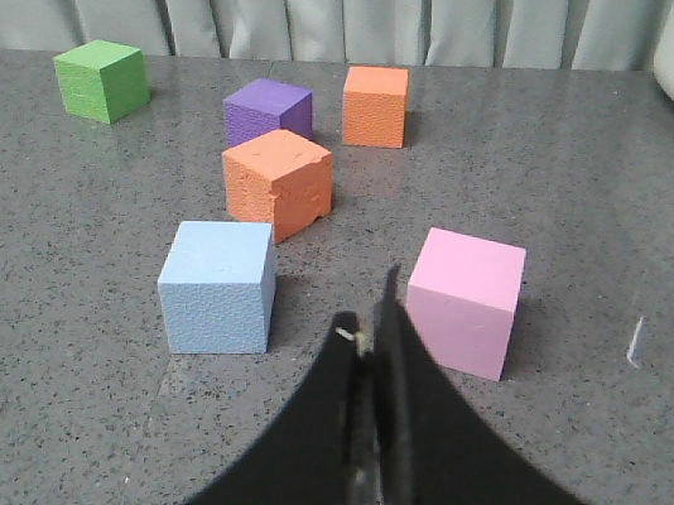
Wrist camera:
How far is the pink block from the end effector fingertips?
[1] 26 cm
[2] 45 cm
1

